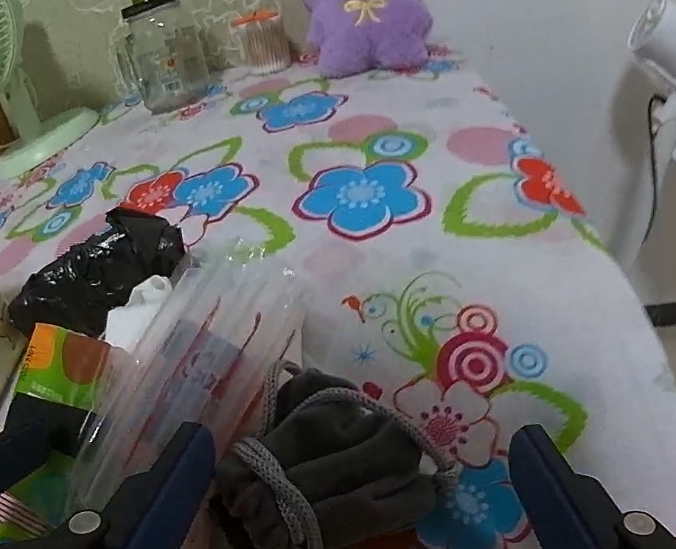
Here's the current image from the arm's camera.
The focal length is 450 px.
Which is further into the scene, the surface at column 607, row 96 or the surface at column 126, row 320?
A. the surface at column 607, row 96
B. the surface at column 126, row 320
A
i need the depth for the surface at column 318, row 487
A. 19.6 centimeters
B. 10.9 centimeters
B
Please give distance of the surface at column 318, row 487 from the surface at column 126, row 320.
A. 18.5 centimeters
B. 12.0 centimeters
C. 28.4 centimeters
B
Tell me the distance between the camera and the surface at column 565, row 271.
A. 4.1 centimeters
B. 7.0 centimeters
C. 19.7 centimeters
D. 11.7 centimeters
C
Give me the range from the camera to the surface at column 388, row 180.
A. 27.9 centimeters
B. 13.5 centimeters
A
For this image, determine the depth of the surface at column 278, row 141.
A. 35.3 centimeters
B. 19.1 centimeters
A
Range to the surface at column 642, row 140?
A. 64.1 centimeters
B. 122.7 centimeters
A
